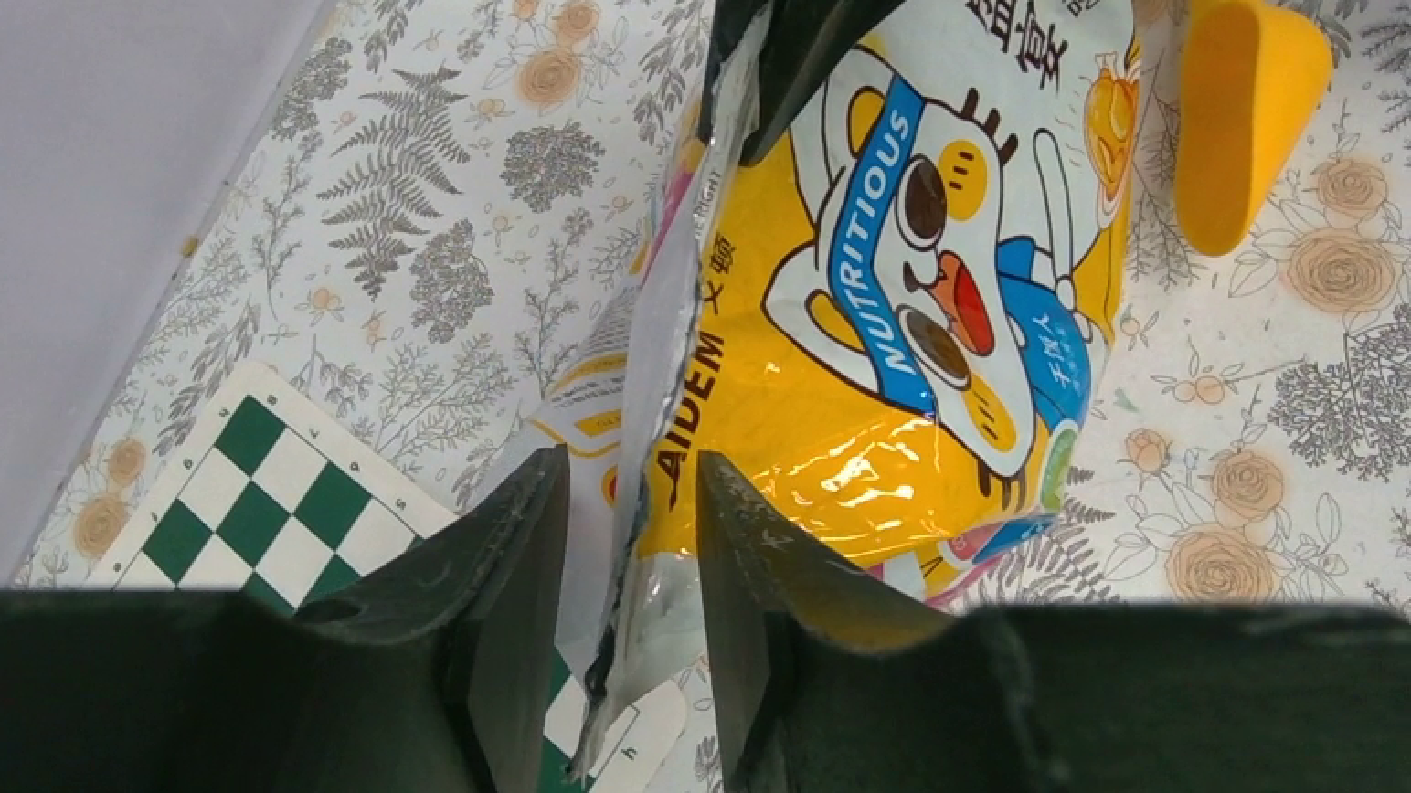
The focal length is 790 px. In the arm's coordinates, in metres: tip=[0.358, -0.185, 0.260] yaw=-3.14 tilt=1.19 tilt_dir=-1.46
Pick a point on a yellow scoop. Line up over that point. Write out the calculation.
Yellow scoop: at (1258, 52)
Spot straight below the gripper: (628, 468)
Error right in the image ≈ 0.216 m
Error up in the image ≈ 0.195 m
Image right, in the arm's axes = (cos(yaw), sin(yaw)) = (cos(-3.14), sin(-3.14)) = (-1.000, -0.002)
Image up, in the arm's axes = (-sin(yaw), cos(yaw)) = (0.002, -1.000)
Move = error right × image right + error up × image up = 0.216 × (-1.000, -0.002) + 0.195 × (0.002, -1.000) = (-0.216, -0.195) m
New position = tip + move = (0.358, -0.185) + (-0.216, -0.195) = (0.142, -0.380) m
Length of the move = √((-0.216)² + (-0.195)²) = 0.291 m
Lined up before the move (within 0.02 m)? 0.291 ≥ 0.02, so no
